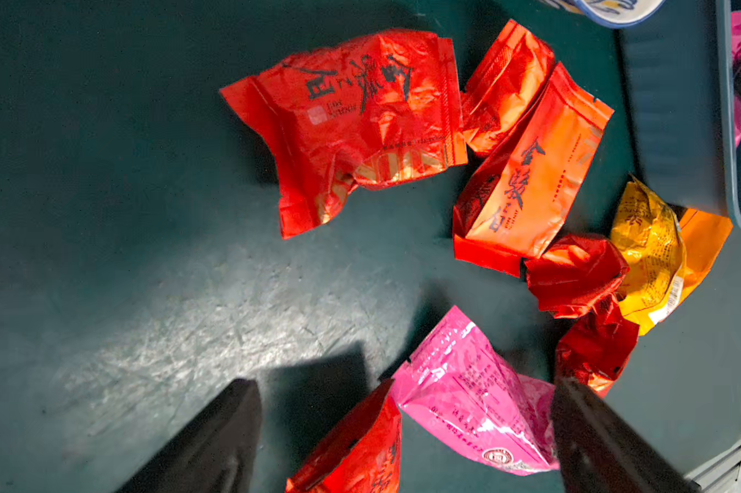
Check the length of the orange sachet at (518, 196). My estimate is 9.9 cm.
